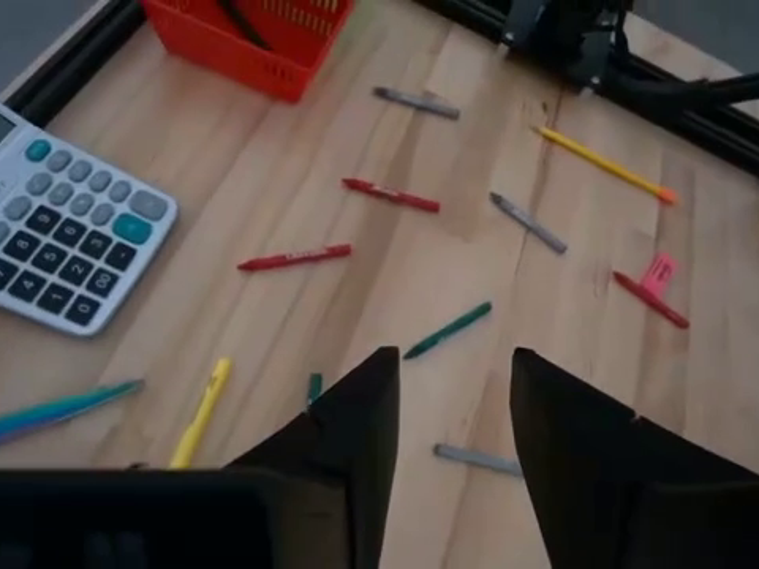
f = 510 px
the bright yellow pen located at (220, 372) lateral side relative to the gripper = left
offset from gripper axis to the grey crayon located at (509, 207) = right: 7.6 centimetres and down: 3.7 centimetres
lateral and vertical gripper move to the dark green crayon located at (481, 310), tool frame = right: 4.3 centimetres and down: 10.7 centimetres
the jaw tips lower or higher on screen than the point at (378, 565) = higher
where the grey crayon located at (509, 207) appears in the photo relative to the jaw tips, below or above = above
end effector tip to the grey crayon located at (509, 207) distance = 39.0 centimetres
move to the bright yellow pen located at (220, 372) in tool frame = left: 14.2 centimetres, down: 11.4 centimetres and forward: 20.6 centimetres
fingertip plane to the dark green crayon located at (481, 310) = 29.8 centimetres
